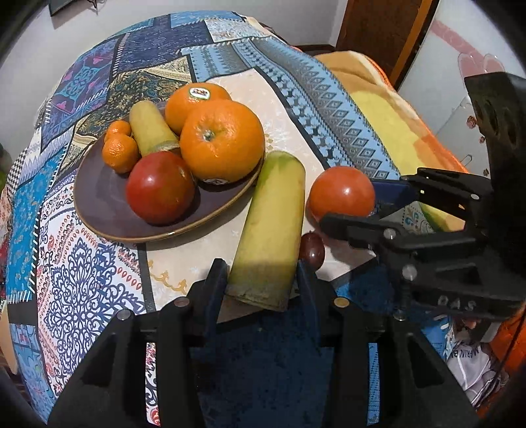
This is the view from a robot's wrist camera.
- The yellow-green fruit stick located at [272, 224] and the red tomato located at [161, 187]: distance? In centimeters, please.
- 6.9 centimeters
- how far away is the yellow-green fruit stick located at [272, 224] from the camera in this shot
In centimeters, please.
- 11.7 centimeters.
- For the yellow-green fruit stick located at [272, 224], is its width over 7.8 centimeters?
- No
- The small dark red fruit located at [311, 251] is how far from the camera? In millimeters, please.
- I'd estimate 124 millimeters.
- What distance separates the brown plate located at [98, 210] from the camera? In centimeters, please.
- 12.5 centimeters from the camera.
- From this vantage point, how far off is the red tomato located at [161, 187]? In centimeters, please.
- Around 10.8 centimeters.
